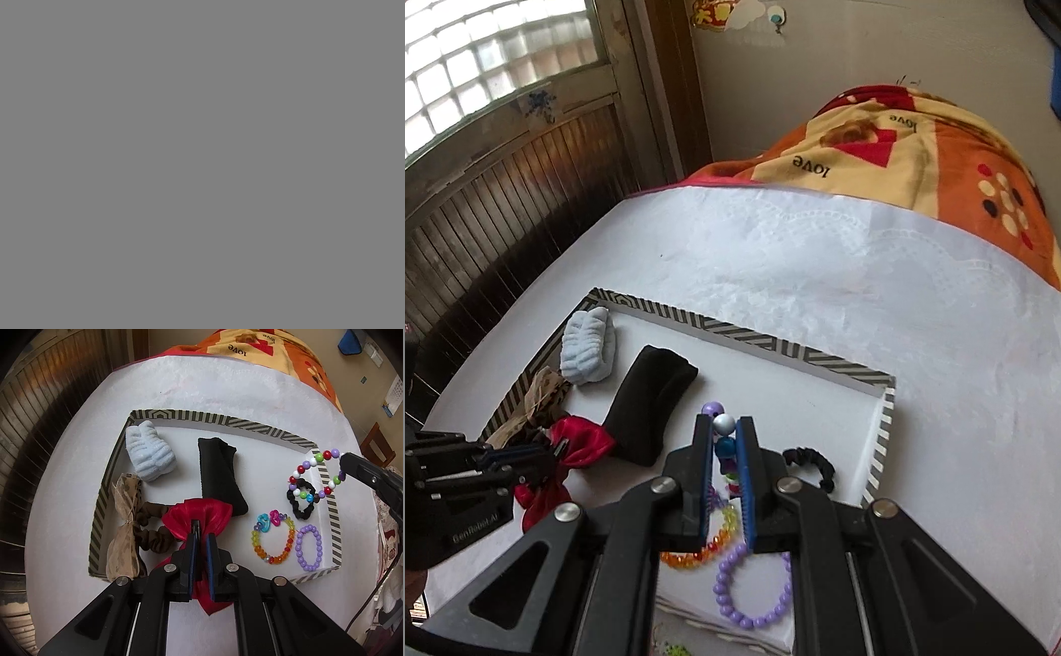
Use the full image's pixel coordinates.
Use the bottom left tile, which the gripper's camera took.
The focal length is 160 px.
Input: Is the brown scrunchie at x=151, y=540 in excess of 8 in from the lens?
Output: nope
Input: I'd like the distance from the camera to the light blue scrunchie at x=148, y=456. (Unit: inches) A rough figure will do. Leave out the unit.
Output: 6
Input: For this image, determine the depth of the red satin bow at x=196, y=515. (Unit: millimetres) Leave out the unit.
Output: 138
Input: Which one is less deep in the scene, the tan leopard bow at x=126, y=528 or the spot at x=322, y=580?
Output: tan leopard bow at x=126, y=528
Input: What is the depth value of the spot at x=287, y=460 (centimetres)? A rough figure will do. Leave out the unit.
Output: 24
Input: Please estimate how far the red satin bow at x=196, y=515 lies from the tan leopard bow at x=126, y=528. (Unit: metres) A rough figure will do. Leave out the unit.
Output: 0.07
